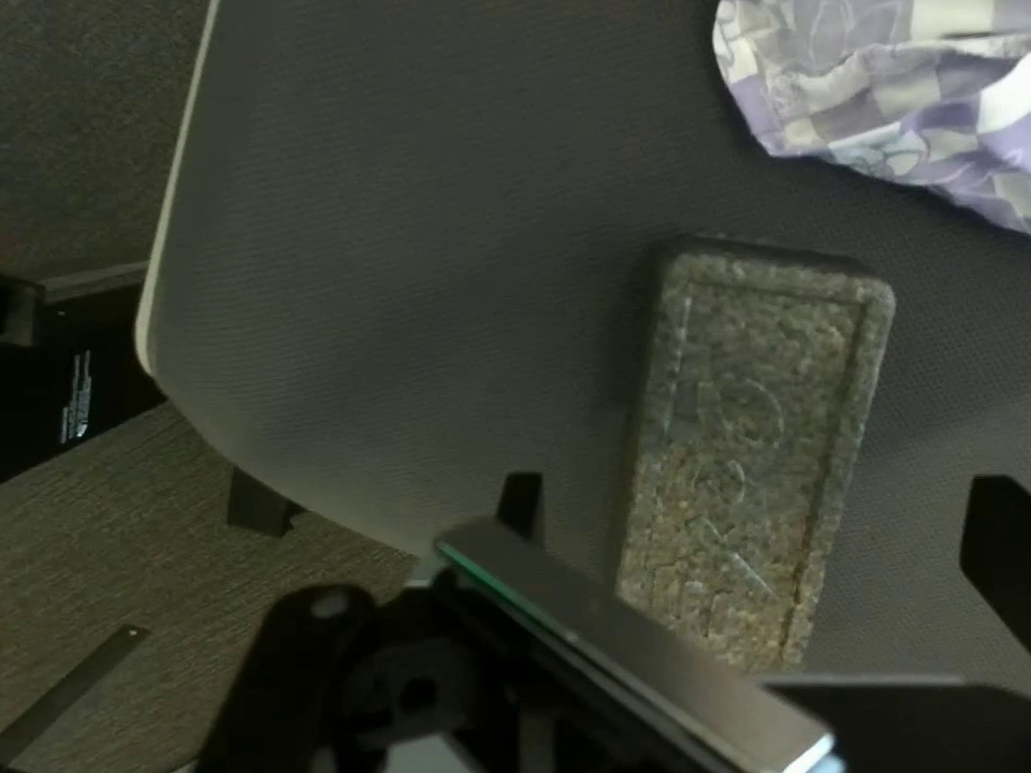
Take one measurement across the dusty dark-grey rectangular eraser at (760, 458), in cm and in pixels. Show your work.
Actual size: about 5.0 cm
Opposite edges: (637, 435), (849, 475)
Size in pixels = sqrt((849 - 637)^2 + (475 - 435)^2) = 216 px
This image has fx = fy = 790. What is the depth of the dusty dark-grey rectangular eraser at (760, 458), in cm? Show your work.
Distance = focal length * actual size / size in pixels = 790 * 5.0 / 216 = 18.3 cm
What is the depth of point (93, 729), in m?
1.168
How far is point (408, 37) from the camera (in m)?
0.178
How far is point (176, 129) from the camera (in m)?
0.915
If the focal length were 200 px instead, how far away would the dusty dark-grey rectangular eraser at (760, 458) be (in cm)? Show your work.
Distance = focal length * actual size / size in pixels = 200 * 5.0 / 216 = 4.6 cm
